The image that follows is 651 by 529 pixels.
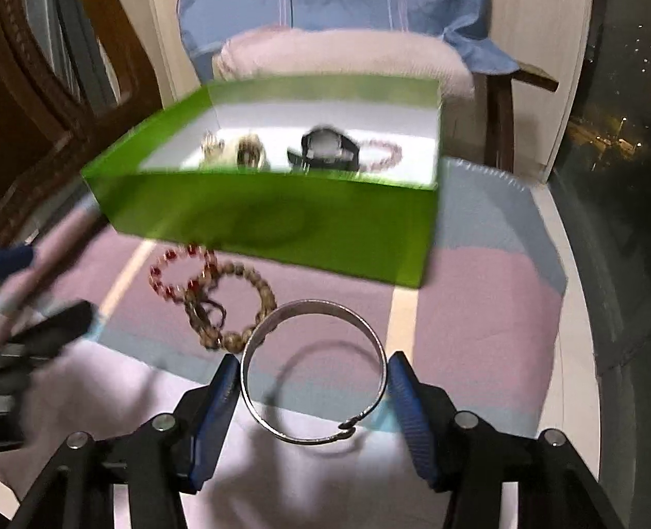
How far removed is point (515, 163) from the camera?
0.999 metres

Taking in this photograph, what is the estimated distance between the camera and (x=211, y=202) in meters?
0.185

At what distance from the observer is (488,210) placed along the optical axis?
0.736 ft

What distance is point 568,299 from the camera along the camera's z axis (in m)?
0.664

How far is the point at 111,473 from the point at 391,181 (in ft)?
0.493

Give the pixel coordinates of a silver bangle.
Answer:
(314,373)

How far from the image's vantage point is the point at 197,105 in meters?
0.325

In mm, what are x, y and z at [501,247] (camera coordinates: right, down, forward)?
(123, -13, 198)

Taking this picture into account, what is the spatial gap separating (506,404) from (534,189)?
113.6cm

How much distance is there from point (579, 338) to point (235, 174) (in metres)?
0.834

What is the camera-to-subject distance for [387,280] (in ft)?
0.625

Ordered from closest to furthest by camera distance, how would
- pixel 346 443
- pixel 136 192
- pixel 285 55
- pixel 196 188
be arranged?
pixel 346 443 < pixel 196 188 < pixel 136 192 < pixel 285 55

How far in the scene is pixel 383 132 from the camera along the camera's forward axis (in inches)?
12.40

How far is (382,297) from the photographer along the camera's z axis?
0.187m

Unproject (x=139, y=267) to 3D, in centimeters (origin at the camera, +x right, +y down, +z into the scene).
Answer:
(-14.9, 0.1, 22.4)

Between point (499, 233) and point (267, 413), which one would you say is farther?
point (499, 233)

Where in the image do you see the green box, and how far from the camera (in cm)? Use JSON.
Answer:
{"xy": [270, 223], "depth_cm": 18.4}

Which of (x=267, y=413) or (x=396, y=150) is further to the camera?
(x=396, y=150)

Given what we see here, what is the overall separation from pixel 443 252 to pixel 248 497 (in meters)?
0.186
